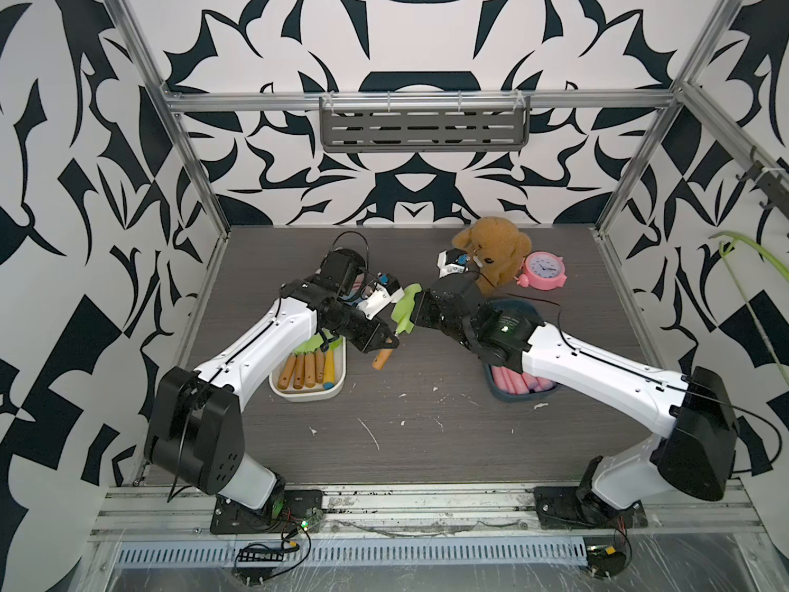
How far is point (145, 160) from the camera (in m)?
0.90
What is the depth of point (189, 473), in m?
0.45
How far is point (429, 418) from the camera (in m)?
0.87
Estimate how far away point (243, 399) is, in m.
0.47
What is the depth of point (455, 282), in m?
0.59
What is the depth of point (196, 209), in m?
1.12
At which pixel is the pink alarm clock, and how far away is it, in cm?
(540, 270), 110.1 cm
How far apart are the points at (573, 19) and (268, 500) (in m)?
1.08
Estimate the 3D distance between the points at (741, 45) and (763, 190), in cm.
31.2
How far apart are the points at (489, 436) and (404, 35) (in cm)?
87.4
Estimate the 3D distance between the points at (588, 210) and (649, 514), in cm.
80.4
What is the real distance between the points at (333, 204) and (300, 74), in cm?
38.3
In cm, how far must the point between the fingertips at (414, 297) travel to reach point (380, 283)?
8.1
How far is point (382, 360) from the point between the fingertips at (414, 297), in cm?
14.6
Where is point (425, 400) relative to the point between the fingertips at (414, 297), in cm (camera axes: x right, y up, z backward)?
2.9, -23.8, -9.7
